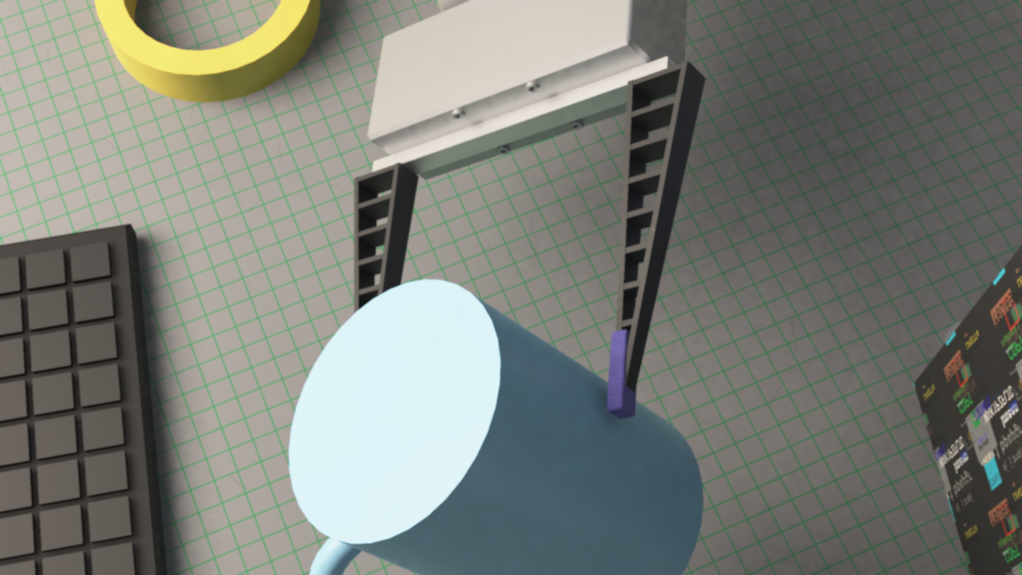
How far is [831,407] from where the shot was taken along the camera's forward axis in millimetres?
593

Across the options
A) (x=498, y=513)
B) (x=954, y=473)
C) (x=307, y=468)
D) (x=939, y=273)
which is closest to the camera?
(x=498, y=513)

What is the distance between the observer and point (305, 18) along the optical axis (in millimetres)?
647

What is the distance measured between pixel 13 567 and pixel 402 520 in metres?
0.23

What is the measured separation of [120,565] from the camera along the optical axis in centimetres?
54.9

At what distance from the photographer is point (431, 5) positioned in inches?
26.54

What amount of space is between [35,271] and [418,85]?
19.4cm

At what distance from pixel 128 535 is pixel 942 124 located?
0.40 meters

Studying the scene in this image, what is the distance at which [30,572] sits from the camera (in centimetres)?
54.8

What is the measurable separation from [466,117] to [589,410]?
14.4cm

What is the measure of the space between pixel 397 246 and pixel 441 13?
9.2cm

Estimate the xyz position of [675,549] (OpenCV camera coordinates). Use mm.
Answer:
(53, 84, 450)

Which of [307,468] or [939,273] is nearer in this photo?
[307,468]

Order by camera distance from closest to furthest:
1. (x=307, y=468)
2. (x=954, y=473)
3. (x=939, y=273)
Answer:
(x=307, y=468)
(x=954, y=473)
(x=939, y=273)

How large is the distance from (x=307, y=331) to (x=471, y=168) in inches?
4.18

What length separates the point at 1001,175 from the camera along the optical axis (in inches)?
25.10

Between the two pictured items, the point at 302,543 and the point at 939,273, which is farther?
the point at 939,273

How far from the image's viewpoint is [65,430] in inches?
22.49

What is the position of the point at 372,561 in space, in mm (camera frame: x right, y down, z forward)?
(-56, 110, 567)

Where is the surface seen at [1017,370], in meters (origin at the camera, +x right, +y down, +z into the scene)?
(0.176, 0.029, 0.489)

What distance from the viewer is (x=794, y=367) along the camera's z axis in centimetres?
60.0

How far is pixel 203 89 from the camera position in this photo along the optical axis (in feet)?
2.11

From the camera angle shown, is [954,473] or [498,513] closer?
[498,513]
